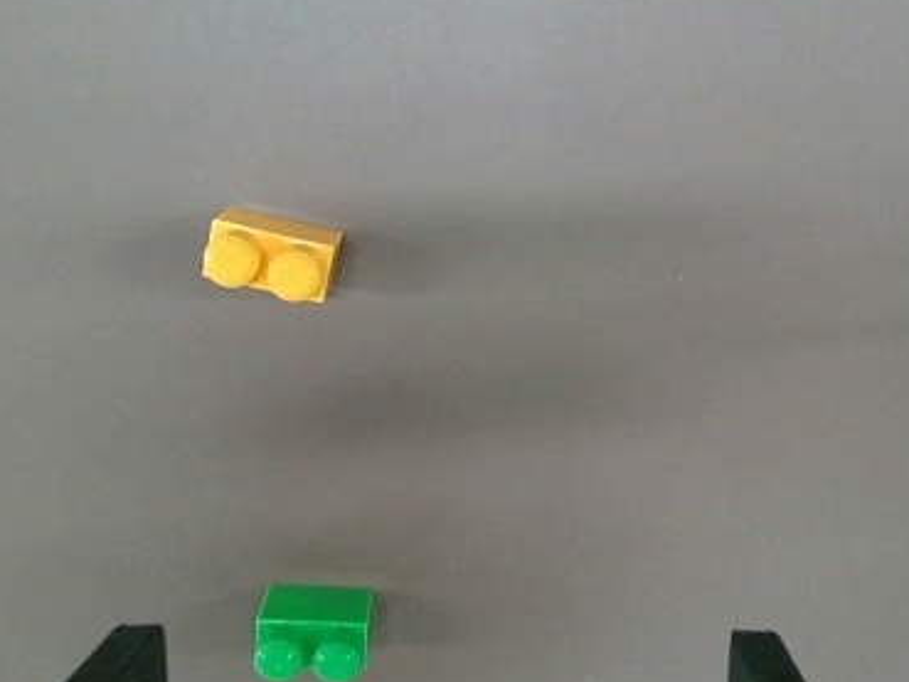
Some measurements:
Toward the green two-stud brick at (316, 626) in the image: is the yellow block at (254, 249) moved up or down?
=> down
Is the green two-stud brick at (316, 626) too wide to fit in the gripper, which opens to 2.9 cm?
=> Yep
